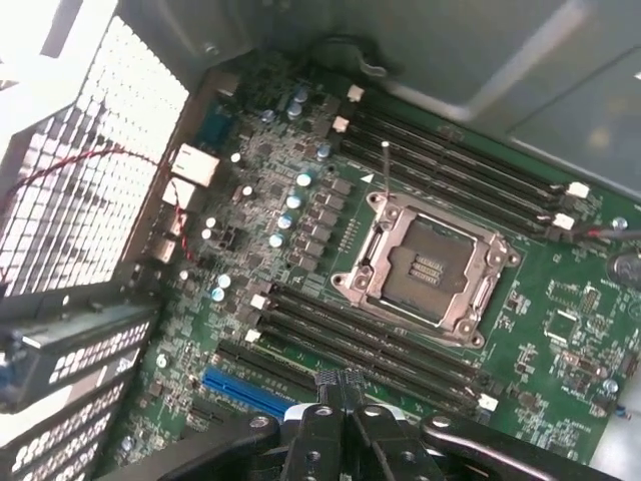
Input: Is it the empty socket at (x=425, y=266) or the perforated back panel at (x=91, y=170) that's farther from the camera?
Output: empty socket
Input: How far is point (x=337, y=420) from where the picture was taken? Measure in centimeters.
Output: 9.5
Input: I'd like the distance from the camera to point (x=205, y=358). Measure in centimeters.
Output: 25.2
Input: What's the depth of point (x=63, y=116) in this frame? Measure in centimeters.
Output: 13.8
